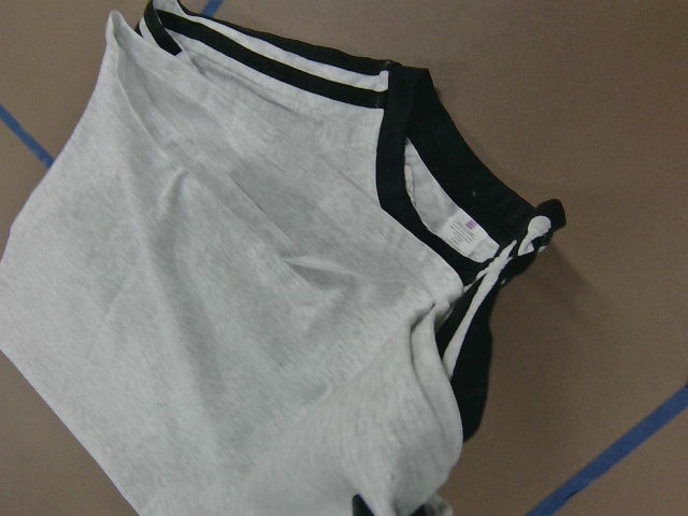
(1) From the spot at (x=218, y=194), how far is the spot at (x=155, y=246)? Measure in inches. Tell me briefly.
Solution: I'd say 3 in.
(2) closer one? the spot at (x=81, y=214) / the spot at (x=669, y=206)
Tell me briefly.
Solution: Closer: the spot at (x=669, y=206)
(3) Roughly how far is the spot at (x=547, y=500) from the spot at (x=218, y=349) in the actual scene? Measure in inches. Tell me briefly.
Solution: 10 in
(4) farther from camera: the spot at (x=218, y=194) than the spot at (x=547, y=500)?
Solution: Yes.
(5) Distance from the spot at (x=81, y=214) to the spot at (x=157, y=278)? Measure in inches. Tell me briefly.
Solution: Close to 3 in.
(6) Looking at this photo, what's the depth of the spot at (x=157, y=278)? Measure in inches. Tell me briefly.
Solution: It's 15 in away.
